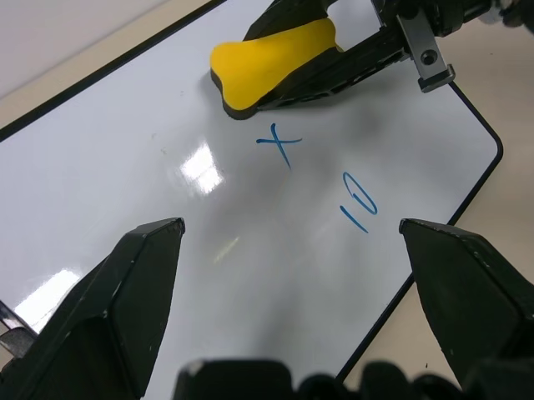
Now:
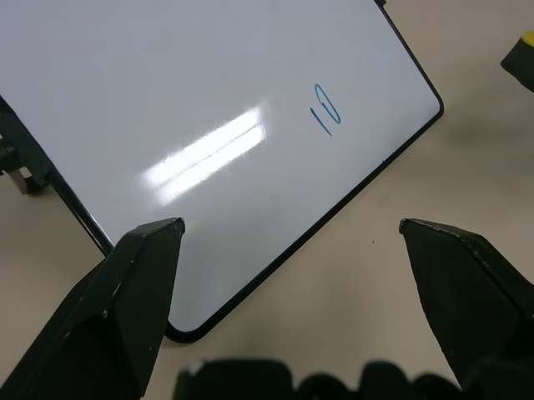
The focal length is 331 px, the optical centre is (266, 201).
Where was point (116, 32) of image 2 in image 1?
[109, 192]
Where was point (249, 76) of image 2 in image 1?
[260, 194]
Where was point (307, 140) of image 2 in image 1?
[334, 252]
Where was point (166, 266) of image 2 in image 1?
on the gripper
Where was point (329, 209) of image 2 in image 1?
[366, 329]
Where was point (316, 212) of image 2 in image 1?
[352, 336]
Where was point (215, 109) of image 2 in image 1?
[227, 249]
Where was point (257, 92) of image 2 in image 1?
[271, 212]
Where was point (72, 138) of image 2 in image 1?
hidden
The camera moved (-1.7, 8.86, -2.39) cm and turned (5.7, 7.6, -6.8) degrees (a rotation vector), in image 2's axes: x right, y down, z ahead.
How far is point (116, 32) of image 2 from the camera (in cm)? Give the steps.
In image 1: (109, 192)
Lens distortion: small
Without the rotation = (109, 192) rotated by (-5.7, -7.6, 6.8) degrees = (52, 203)
Shift in y = 203 - 32 = 171 px
Pixels from centre = 203 - 201 = 2 px
Depth = (focal length * move down - pixels from centre * move ahead) / shift = (331 * 8.86 - 2 * (-2.39)) / 171 = (2932.66 - (-4.78)) / 171 = 2937.44 / 171 = 17.2 cm
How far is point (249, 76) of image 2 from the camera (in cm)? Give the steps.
In image 1: (260, 194)
Lens distortion: small
Without the rotation = (260, 194) rotated by (-5.7, -7.6, 6.8) degrees = (215, 224)
Shift in y = 224 - 76 = 148 px
Pixels from centre = 224 - 201 = 23 px
Depth = (focal length * move down - pixels from centre * move ahead) / shift = (331 * 8.86 - 23 * (-2.39)) / 148 = (2932.66 - (-54.97)) / 148 = 2987.63 / 148 = 20.2 cm
